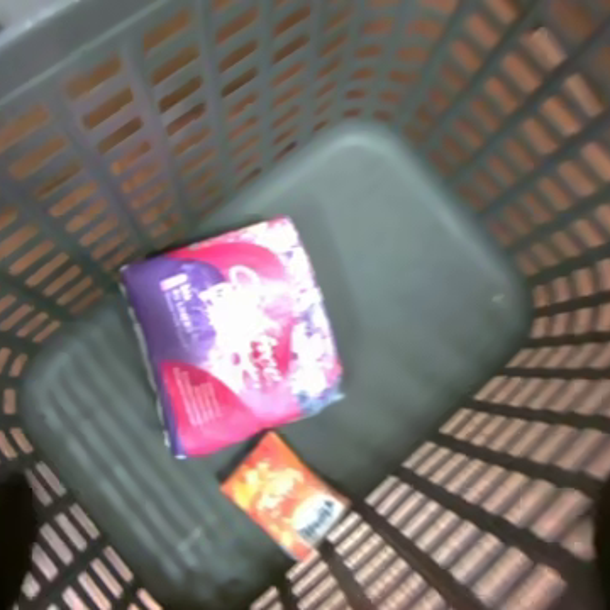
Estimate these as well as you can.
[request] Getting the grey basket at pixel <29, 144> to the orange packet means moving it which way on screen, right or left?
[reply] right
[request] Is 10 centimeters of forward travel enough to carry the fingertips beyond the point where they line up with the orange packet? Yes or no?
[reply] no
[request] Image question: is the grey basket at pixel <29, 144> up or down from the orange packet?
[reply] up
[request] does moving the grey basket at pixel <29, 144> to the orange packet mean bringing it closer to the camera or farther from the camera?
[reply] farther
